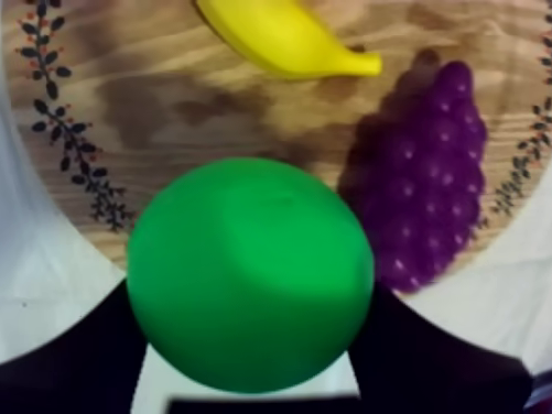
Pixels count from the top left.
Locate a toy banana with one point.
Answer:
(283,37)
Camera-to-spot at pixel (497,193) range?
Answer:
25.4 centimeters
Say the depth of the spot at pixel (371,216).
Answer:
22.0 centimeters
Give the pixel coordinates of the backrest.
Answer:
No backrest in view, so I can't say.
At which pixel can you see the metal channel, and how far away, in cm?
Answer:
There isn't a metal channel in this view.
